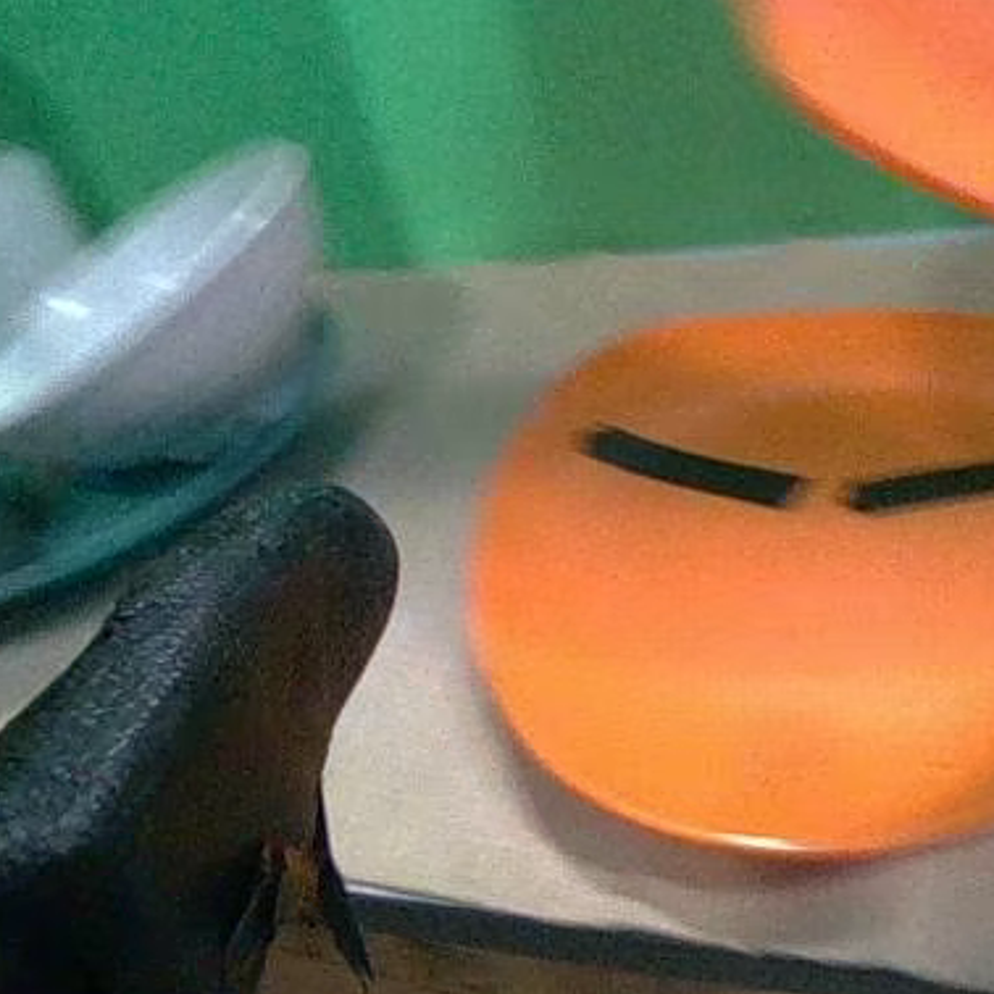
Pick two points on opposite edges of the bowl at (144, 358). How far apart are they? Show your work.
Physical span ≈ 12.1 cm
Opposite edges: (4, 454), (317, 241)
Span in the image = sqrt((317 - 4)^2 + (454 - 241)^2) = 379 px
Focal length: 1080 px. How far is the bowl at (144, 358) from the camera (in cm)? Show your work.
Distance from the camera = focal length * physical span / span in the image = 1080 * 12.1 / 379 = 34.5 cm
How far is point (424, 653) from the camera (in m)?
0.291
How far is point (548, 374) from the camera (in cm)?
41.1
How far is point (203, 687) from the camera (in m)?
0.065
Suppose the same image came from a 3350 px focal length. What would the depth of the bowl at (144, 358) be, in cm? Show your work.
Distance from the camera = focal length * physical span / span in the image = 3350 * 12.1 / 379 = 107.0 cm
